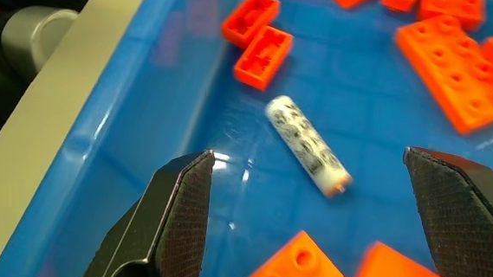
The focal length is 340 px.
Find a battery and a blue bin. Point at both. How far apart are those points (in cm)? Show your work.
Battery: at (318, 159), depth ≈ 14.8 cm
Blue bin: at (102, 168), depth ≈ 10.1 cm
Offset in the image plane ≈ 7.2 cm
Depth offset = 14.8 - 10.1 = 4.7 cm
Straight-line distance = √(offset in the image plane² + depth offset²) = √(7.2² + 4.7²) = 8.6 cm
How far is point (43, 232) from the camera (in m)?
0.084
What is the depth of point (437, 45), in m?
0.181
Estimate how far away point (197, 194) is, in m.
0.082
